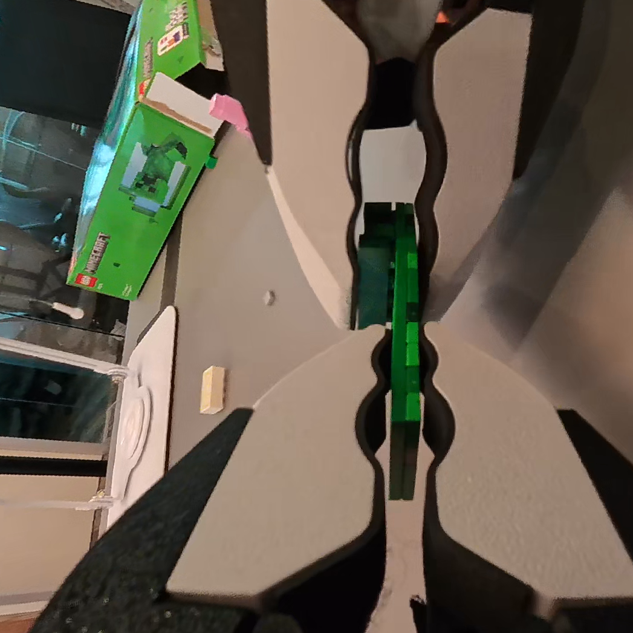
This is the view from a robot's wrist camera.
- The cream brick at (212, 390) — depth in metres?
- 0.367 m
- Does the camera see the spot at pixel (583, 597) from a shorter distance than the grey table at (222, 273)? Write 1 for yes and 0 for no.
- 1
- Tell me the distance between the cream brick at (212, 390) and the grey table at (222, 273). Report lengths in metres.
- 0.113 m
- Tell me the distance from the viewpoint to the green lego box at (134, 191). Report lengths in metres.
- 0.568 m
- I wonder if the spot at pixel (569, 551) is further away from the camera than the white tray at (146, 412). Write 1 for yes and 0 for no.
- 0
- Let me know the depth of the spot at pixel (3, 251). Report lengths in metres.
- 3.519 m
